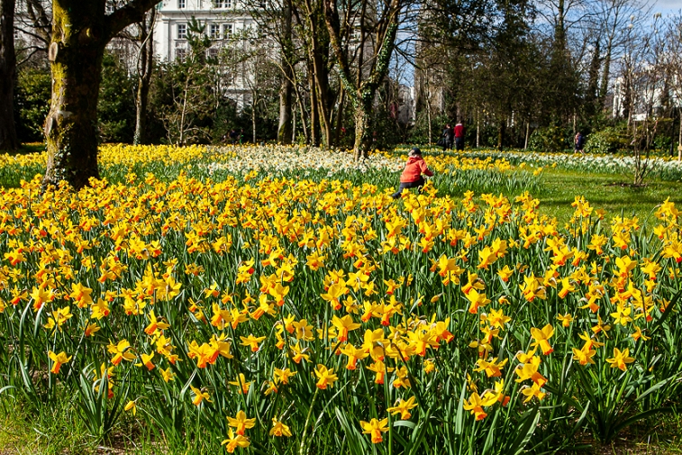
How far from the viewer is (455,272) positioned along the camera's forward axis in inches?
84.7

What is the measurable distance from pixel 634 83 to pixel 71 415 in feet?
34.5

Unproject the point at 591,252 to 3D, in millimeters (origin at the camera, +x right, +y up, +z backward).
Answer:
(1325, -134, -3165)

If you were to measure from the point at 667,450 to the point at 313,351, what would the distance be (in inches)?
45.6

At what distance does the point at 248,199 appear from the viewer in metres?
4.07

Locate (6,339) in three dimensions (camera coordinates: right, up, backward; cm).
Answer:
(-135, -45, -241)

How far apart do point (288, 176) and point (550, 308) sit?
643cm

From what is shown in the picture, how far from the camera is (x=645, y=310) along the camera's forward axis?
78.3 inches

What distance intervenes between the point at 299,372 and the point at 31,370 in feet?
3.96

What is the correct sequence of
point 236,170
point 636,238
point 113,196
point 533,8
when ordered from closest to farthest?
point 636,238
point 113,196
point 236,170
point 533,8

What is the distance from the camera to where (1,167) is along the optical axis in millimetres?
9482

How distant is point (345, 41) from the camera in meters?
15.6

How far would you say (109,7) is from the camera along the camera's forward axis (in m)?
19.5

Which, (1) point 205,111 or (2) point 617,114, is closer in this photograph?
(1) point 205,111

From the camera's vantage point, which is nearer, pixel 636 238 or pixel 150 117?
pixel 636 238

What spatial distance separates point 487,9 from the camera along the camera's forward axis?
1700cm

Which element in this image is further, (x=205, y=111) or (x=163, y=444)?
(x=205, y=111)

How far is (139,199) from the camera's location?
4.16 m

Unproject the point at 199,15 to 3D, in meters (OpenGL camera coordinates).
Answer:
(-12.57, 18.81, -53.09)

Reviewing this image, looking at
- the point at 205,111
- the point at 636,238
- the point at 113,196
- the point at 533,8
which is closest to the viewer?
the point at 636,238

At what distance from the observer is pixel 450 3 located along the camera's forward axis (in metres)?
16.4

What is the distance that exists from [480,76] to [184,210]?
25.5 meters

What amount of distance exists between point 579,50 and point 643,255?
33058 mm
